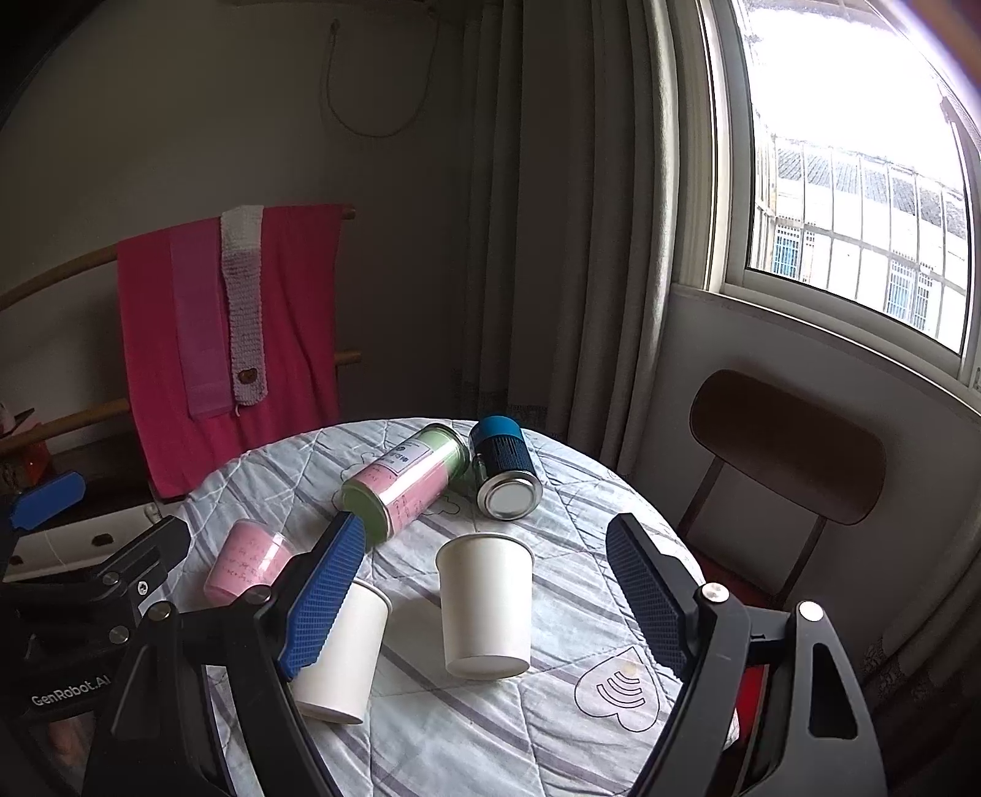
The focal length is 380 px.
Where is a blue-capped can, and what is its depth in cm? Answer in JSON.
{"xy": [503, 469], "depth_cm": 35.0}
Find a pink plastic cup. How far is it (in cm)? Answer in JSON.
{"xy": [249, 567], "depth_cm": 22.1}
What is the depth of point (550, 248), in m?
0.950
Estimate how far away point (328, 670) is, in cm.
16.2
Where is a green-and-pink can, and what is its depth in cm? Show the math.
Location: (408, 480)
Endpoints: (387, 453), (426, 507)
Size in pixels = √((426 - 387)² + (507 - 453)²) = 67 px
Actual size ≈ 6.2 cm
Depth = focal length · actual size / size in pixels = 380 · 6.2 / 67 = 35.2 cm
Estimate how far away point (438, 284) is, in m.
1.441
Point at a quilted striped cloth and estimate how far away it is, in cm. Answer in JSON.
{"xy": [552, 735], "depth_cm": 16.9}
